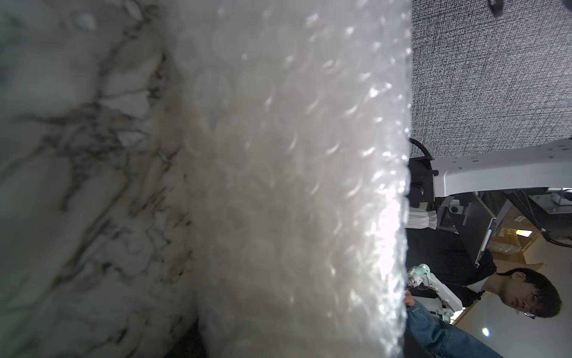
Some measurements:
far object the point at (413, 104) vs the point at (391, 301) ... point at (413, 104)
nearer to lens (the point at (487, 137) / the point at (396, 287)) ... point at (396, 287)
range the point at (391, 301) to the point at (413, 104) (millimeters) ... 671
